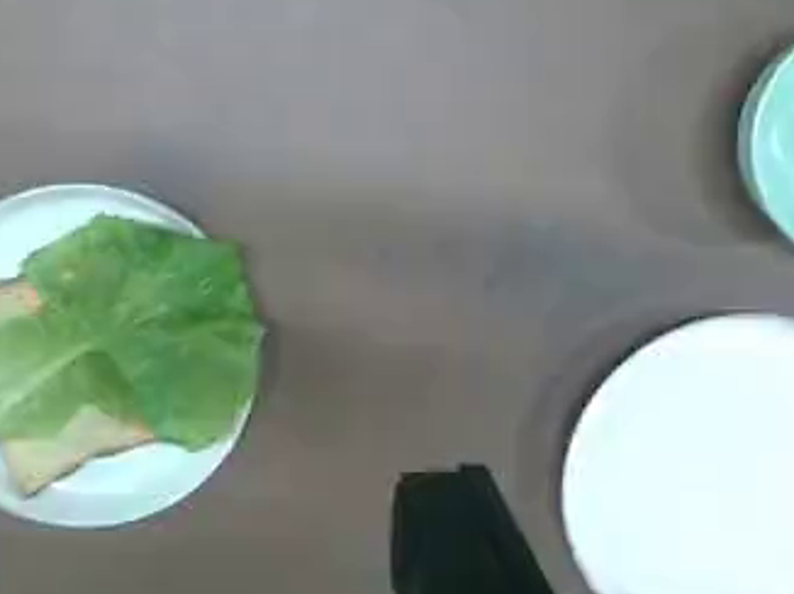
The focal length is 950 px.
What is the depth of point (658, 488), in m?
0.506
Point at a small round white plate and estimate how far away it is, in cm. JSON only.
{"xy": [741, 466], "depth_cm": 50.4}
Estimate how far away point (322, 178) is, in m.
0.501
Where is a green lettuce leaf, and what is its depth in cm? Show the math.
Position in the image: (144, 332)
Edge pixels: (105, 409), (111, 217)
Span in the image = √((111 − 105)² + (409 − 217)²) = 192 px
True span ≈ 9.7 cm
Distance = focal length × true span / span in the image = 950 × 9.7 / 192 = 48.0 cm
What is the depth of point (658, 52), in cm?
48.8
